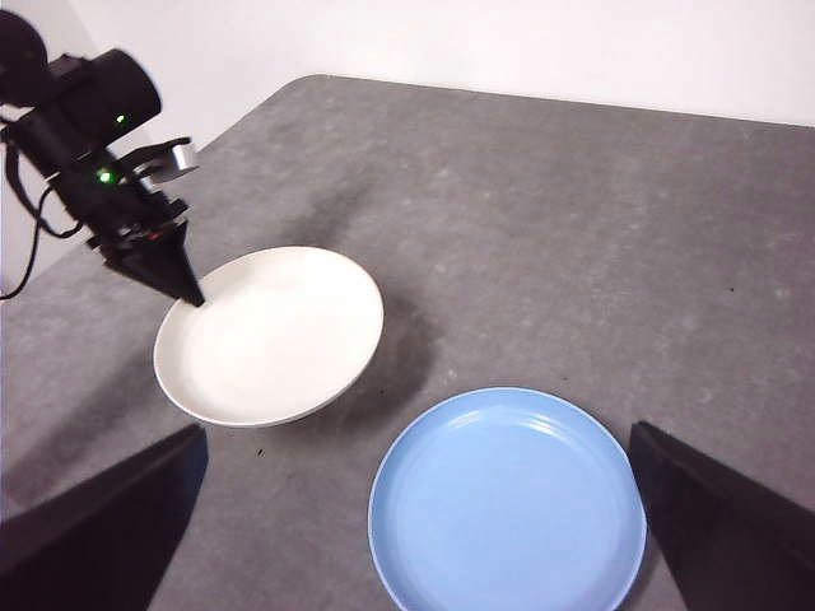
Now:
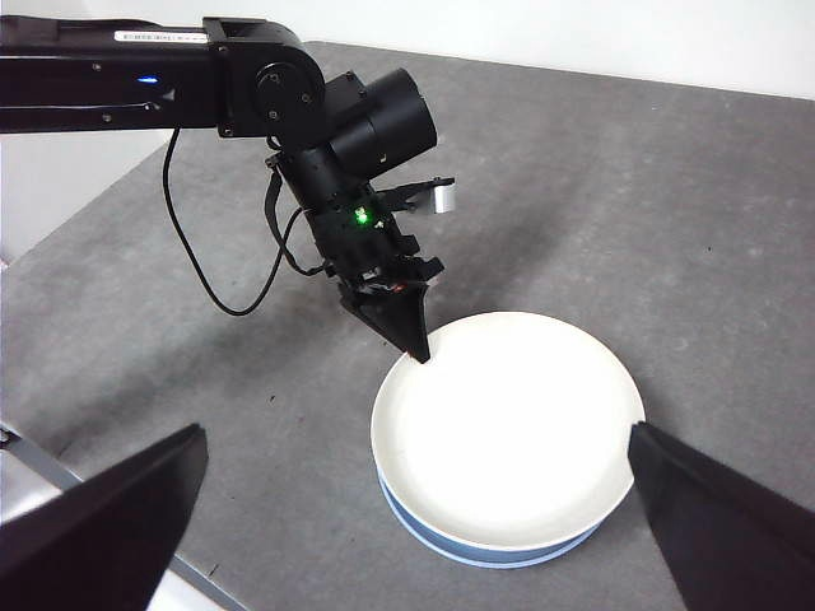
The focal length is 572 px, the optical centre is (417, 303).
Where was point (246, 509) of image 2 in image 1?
[227, 578]
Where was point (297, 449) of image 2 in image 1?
[284, 510]
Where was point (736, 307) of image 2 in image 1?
[764, 354]
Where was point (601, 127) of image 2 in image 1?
[612, 160]
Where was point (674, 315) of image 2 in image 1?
[695, 362]
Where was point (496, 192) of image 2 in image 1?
[501, 228]
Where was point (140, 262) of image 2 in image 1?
[132, 302]
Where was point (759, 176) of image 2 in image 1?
[783, 211]
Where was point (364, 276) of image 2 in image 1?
moved
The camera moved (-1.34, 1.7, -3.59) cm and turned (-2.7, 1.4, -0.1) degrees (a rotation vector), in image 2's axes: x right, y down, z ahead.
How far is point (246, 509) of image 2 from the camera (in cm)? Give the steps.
Match in image 1: (227, 578)
Lens distortion: small
Without the rotation = (227, 578) rotated by (2.7, -1.4, 0.1) degrees = (215, 547)
Parallax in y = 547 - 509 = 38 px
Pixels from centre = 547 - 303 = 244 px
Depth = (focal length * move down - pixels from centre * move ahead) / parallax = (572 * 1.7 - 244 * (-3.59)) / 38 = (972.4 - (-875.96)) / 38 = 1848.36 / 38 = 48.6 cm
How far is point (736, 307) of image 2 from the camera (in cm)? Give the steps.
Match in image 1: (764, 354)
Lens distortion: small
Without the rotation = (764, 354) rotated by (2.7, -1.4, 0.1) degrees = (744, 327)
Parallax in y = 327 - 307 = 20 px
Pixels from centre = 327 - 303 = 24 px
Depth = (focal length * move down - pixels from centre * move ahead) / parallax = (572 * 1.7 - 24 * (-3.59)) / 20 = (972.4 - (-86.16)) / 20 = 1058.56 / 20 = 52.9 cm
